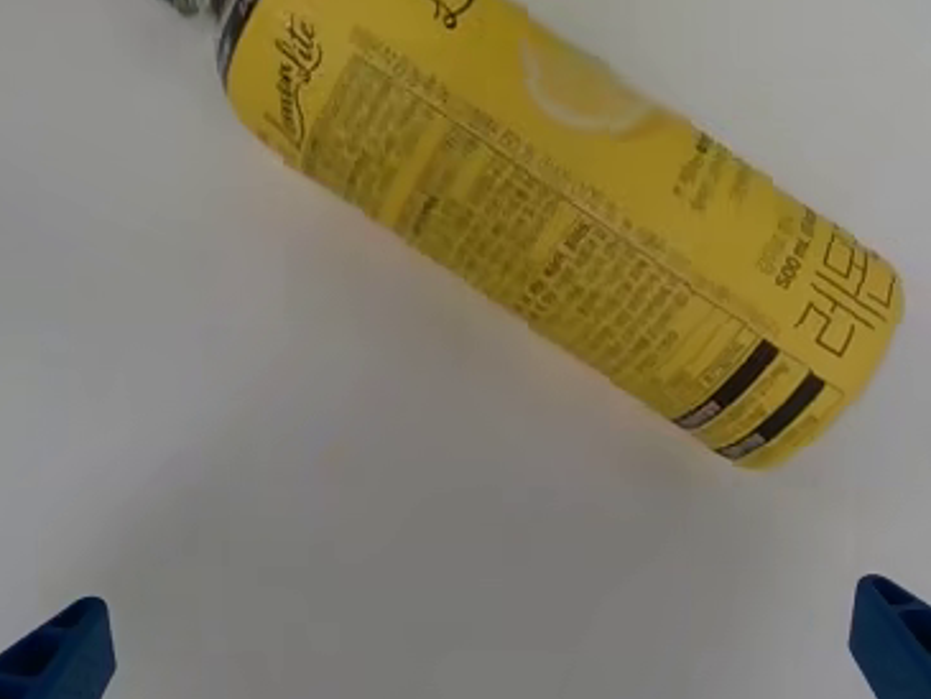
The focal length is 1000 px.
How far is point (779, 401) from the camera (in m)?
0.228
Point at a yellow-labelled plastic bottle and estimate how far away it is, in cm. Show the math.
Position in the image: (547, 179)
Edges: (418, 251), (562, 40)
Apparent size = sqrt((562 - 418)^2 + (251 - 40)^2) = 255 px
Physical size: about 5.9 cm
Depth = focal length * physical size / apparent size = 1000 * 5.9 / 255 = 23.1 cm
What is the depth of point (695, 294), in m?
0.224
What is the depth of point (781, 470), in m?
0.286
